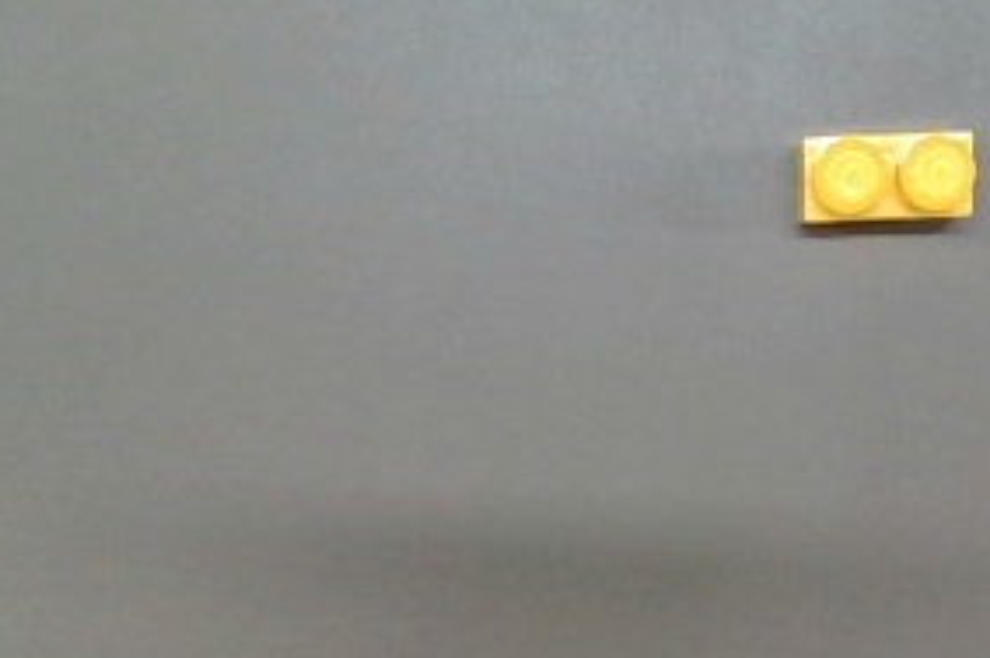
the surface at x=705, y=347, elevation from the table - 0 cm.
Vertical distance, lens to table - 55 cm.
